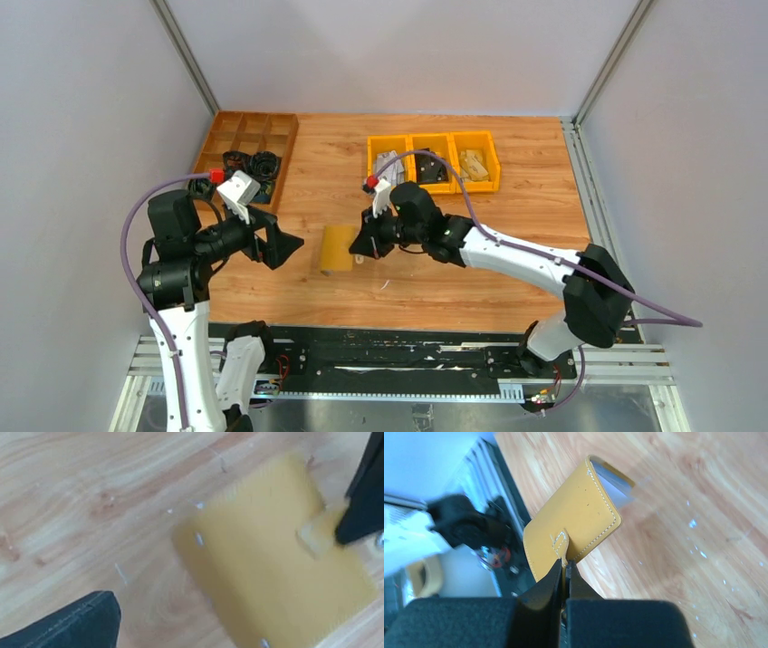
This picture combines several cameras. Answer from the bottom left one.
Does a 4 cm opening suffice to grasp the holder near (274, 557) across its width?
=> no
